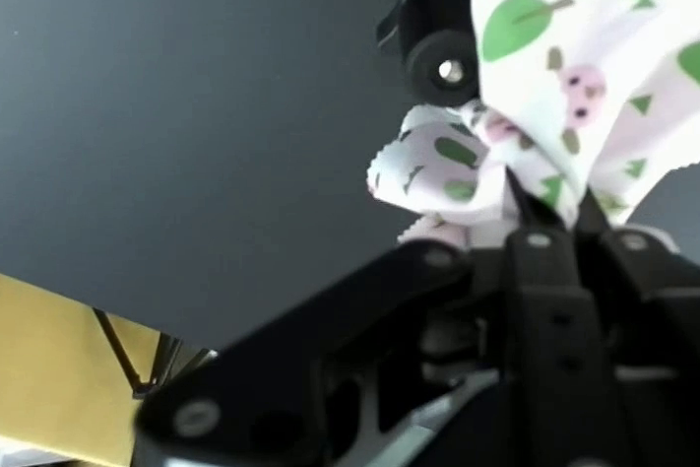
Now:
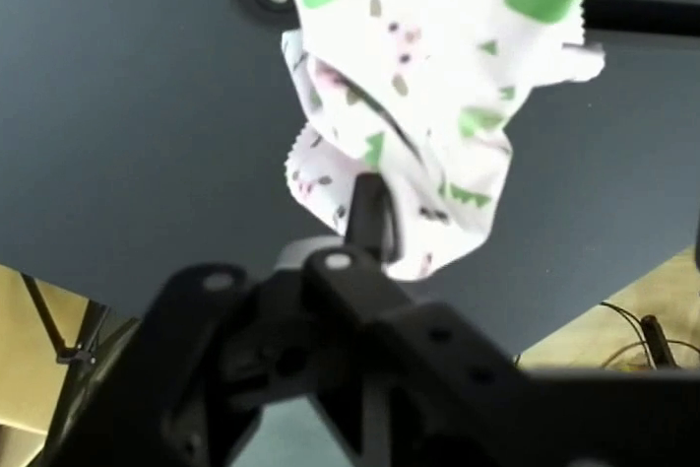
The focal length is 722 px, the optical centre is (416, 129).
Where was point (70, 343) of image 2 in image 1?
[144, 378]
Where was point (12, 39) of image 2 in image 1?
[119, 97]
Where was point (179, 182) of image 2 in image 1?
[272, 225]
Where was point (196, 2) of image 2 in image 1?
[293, 53]
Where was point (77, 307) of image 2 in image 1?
[149, 343]
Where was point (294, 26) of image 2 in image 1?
[469, 102]
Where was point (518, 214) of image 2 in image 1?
hidden
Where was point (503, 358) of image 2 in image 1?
on the gripper
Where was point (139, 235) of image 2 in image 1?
[233, 278]
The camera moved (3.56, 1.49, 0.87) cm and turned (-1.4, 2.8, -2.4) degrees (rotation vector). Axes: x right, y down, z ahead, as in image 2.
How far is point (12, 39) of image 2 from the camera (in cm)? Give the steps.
Match in image 1: (119, 97)
Lens distortion: small
Without the rotation = (119, 97) rotated by (1.4, -2.8, 2.4) degrees = (78, 65)
Shift in x = 78 - 12 = 66 px
Pixels from centre = 78 - 416 = -338 px
Depth = (focal length · move right - pixels from centre · move ahead) / shift = (722 · 3.56 - (-338) · 0.87) / 66 = (2570.32 - (-294.06)) / 66 = 2864.38 / 66 = 43.4 cm
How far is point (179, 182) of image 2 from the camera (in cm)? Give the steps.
Match in image 1: (272, 225)
Lens distortion: small
Without the rotation = (272, 225) rotated by (1.4, -2.8, 2.4) degrees = (232, 201)
Shift in x = 232 - 179 = 53 px
Pixels from centre = 232 - 416 = -184 px
Depth = (focal length · move right - pixels from centre · move ahead) / shift = (722 · 3.56 - (-184) · 0.87) / 53 = (2570.32 - (-160.08)) / 53 = 2730.4 / 53 = 51.5 cm
